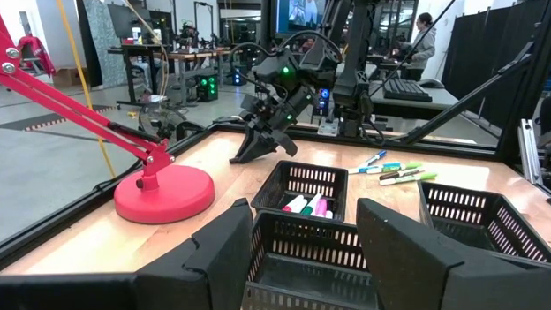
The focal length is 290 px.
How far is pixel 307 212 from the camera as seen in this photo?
39.1 cm

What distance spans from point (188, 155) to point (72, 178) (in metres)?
2.11

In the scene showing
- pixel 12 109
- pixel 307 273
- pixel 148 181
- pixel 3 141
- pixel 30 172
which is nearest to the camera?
pixel 307 273

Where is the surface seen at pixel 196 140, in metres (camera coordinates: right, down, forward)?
(-0.194, -0.034, 0.701)

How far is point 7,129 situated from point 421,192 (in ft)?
14.32

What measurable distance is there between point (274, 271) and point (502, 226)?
0.31 m

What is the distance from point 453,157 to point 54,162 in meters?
3.00

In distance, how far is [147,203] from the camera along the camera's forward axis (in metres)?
0.40

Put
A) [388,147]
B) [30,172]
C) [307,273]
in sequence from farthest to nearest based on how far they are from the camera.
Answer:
[30,172] → [388,147] → [307,273]

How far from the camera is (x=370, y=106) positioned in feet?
2.31

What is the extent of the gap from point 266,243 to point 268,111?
0.29 metres

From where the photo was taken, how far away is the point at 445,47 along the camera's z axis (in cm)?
409.1

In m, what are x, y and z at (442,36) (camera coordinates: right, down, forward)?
(2.362, -1.670, 4.025)

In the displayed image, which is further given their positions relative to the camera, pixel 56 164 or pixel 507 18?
pixel 507 18

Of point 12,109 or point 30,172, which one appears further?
point 12,109

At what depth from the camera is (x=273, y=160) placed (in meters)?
0.63

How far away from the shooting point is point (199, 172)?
1.584 feet

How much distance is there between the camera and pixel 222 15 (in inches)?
158.11

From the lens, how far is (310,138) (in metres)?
0.77

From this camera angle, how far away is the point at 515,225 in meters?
0.35

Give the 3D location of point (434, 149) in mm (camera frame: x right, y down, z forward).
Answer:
(382, -13, 687)

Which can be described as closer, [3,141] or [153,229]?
[153,229]

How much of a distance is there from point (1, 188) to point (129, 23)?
239.4 centimetres
